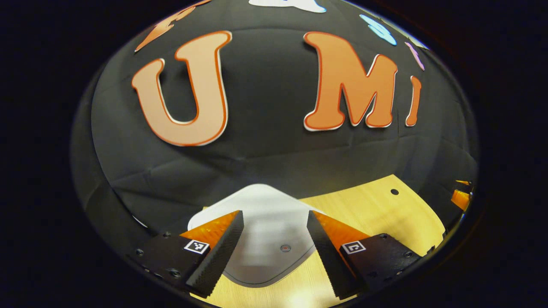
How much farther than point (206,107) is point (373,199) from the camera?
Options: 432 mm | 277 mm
277 mm

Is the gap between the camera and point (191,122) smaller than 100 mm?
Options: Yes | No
No

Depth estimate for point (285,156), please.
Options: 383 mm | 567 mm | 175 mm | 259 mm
383 mm

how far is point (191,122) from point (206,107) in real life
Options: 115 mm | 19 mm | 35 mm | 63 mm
63 mm

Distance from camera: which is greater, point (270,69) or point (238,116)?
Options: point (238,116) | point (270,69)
point (238,116)

